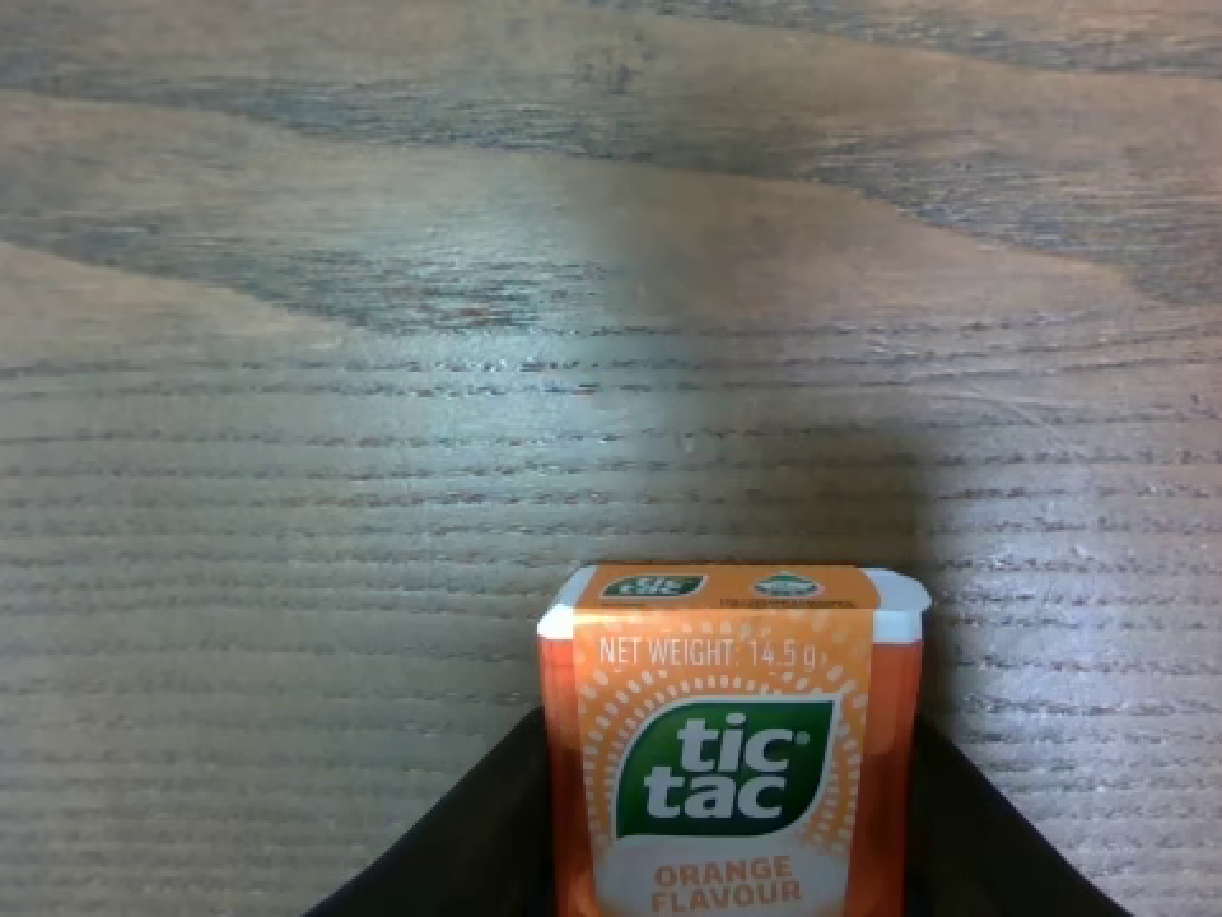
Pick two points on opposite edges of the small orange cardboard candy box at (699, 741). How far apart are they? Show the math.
Actual size ≈ 3.4 cm
Opposite edges: (551, 741), (910, 741)
Size in pixels = 910 - 551 = 359 px
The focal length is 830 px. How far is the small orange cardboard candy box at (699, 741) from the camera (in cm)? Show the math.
Distance from the camera = focal length · actual size / size in pixels = 830 · 3.4 / 359 = 7.9 cm
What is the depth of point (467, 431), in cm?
9.2
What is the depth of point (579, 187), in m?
0.09
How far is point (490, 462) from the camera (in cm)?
9.2
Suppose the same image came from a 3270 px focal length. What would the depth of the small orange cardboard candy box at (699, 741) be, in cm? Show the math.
Distance from the camera = focal length · actual size / size in pixels = 3270 · 3.4 / 359 = 31.0 cm
